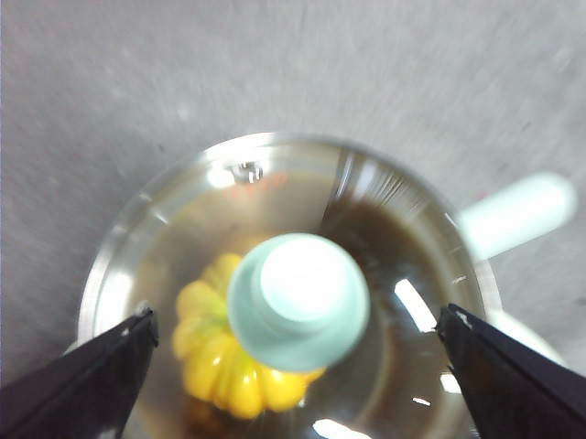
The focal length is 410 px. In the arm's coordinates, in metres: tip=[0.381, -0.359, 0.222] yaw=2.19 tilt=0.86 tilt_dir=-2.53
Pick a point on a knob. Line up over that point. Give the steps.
Knob: pixel (298, 302)
Spot straight below the gripper: (303, 322)
Offset right in the image ≈ -0.002 m
Offset up in the image ≈ 0.005 m
Image right, in the arm's axes = (cos(yaw), sin(yaw)) = (cos(2.19), sin(2.19)) = (-0.580, 0.814)
Image up, in the arm's axes = (-sin(yaw), cos(yaw)) = (-0.814, -0.580)
Move = offset right * image right + offset up * image up = -0.002 * (-0.580, 0.814) + 0.005 * (-0.814, -0.580) = (-0.003, -0.005) m
Target = tip + move = (0.381, -0.359) + (-0.003, -0.005) = (0.378, -0.364) m
Distance to move = sqrt((-0.003)^2 + (-0.005)^2) = 0.006 m
Lined up to begin with (within 0.02 m)? 0.006 < 0.02, so yes
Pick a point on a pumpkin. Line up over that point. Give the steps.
Pumpkin: pixel (215, 366)
Spot straight below the gripper: (303, 322)
Offset right in the image ≈ -0.039 m
Offset up in the image ≈ -0.001 m
Image right, in the arm's axes = (cos(yaw), sin(yaw)) = (cos(2.19), sin(2.19)) = (-0.580, 0.814)
Image up, in the arm's axes = (-sin(yaw), cos(yaw)) = (-0.814, -0.580)
Move = offset right * image right + offset up * image up = -0.039 * (-0.580, 0.814) + (-0.001) * (-0.814, -0.580) = (0.023, -0.031) m
Target = tip + move = (0.381, -0.359) + (0.023, -0.031) = (0.404, -0.390) m
Distance to move = sqrt(0.023^2 + (-0.031)^2) = 0.039 m
Lined up to begin with (within 0.02 m)? 0.039 >= 0.02, so no
